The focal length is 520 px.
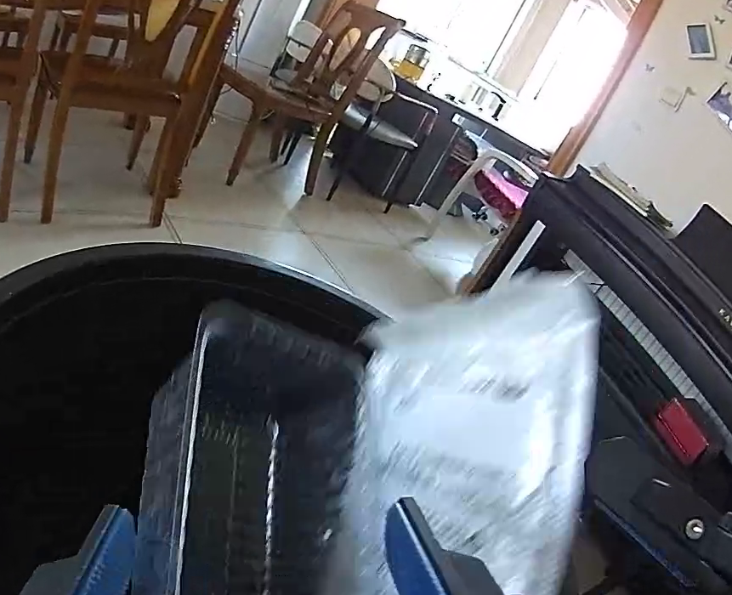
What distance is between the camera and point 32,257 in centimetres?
125.9

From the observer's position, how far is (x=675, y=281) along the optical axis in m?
1.220

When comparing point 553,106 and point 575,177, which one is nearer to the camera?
point 575,177

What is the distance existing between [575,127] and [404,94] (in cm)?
109.6

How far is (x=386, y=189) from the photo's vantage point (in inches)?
117.09

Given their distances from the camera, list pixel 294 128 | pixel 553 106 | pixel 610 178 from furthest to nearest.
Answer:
pixel 553 106
pixel 294 128
pixel 610 178

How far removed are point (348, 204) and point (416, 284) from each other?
2.171 feet

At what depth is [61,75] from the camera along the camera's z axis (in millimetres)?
1307

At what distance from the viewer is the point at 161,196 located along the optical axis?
1.706m

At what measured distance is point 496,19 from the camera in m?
4.087

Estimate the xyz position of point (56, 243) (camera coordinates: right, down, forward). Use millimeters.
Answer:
(-896, -190, 1355)

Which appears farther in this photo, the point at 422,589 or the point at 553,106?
the point at 553,106

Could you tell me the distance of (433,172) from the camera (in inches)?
123.41

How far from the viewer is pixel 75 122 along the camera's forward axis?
82.32 inches

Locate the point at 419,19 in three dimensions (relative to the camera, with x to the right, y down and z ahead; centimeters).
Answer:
(51.5, -220.0, 373.2)

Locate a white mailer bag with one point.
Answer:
[476, 461]

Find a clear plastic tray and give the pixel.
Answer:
(246, 580)

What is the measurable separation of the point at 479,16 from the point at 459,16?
0.727 feet

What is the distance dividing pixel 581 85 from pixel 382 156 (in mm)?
2389
